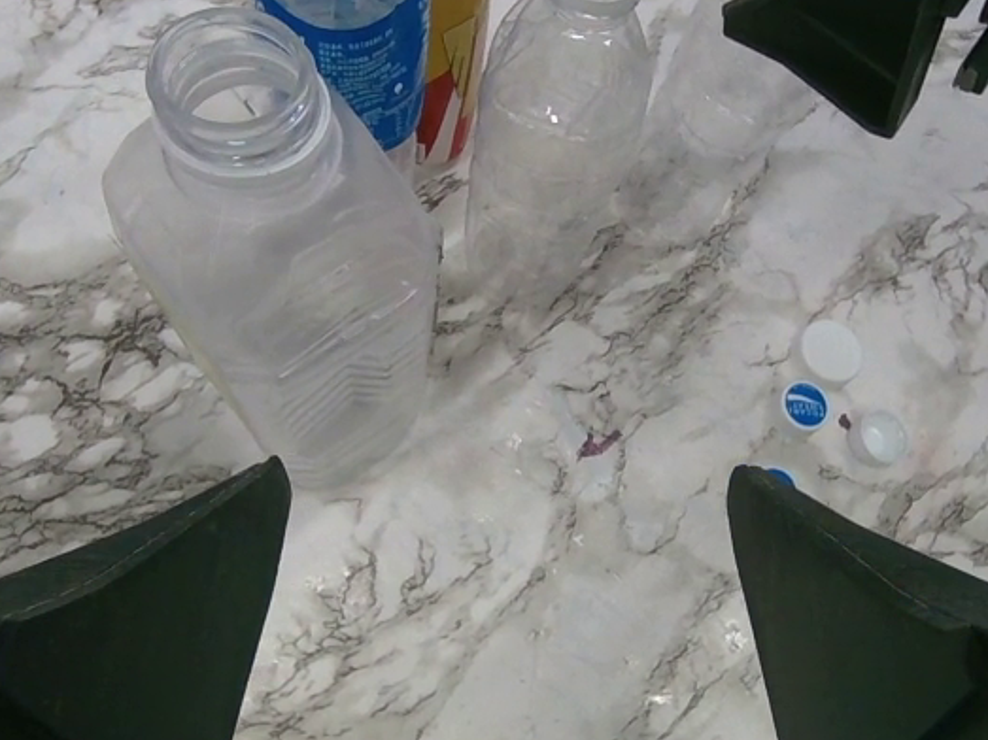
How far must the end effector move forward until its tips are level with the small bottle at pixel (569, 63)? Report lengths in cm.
17 cm.
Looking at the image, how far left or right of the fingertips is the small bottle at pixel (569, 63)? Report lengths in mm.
17 mm to the right, more or less.
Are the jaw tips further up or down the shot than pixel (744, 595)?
In the shot, the jaw tips appear further up.
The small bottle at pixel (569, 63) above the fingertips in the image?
Yes.
